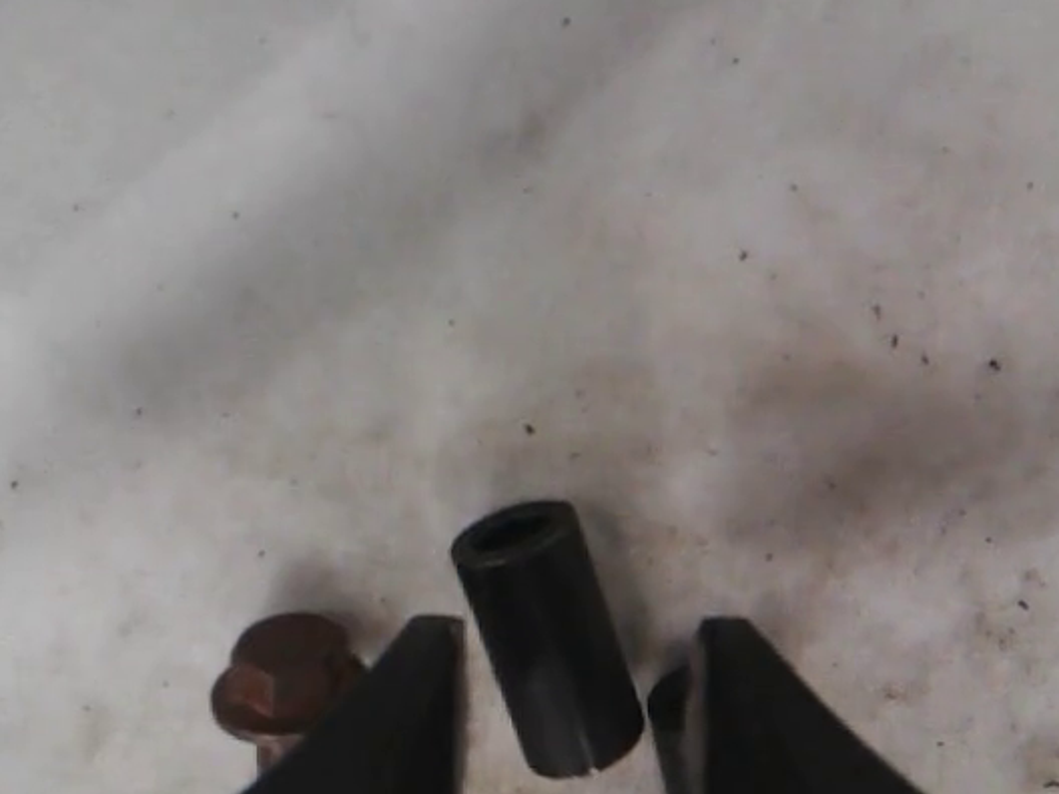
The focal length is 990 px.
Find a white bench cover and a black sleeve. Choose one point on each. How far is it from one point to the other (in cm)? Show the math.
White bench cover: at (823, 265), depth ≈ 13.5 cm
Black sleeve: at (546, 636), depth ≈ 12.9 cm
Difference in the image plane ≈ 6.2 cm
Depth difference = 13.5 − 12.9 = 0.6 cm
Distance = √(difference in the image plane² + depth difference²) = √(6.2² + 0.6²) = 6.2 cm
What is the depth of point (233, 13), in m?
0.121
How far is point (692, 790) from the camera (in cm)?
11.3
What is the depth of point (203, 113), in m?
0.124
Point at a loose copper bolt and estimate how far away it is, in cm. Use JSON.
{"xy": [283, 680], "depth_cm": 12.8}
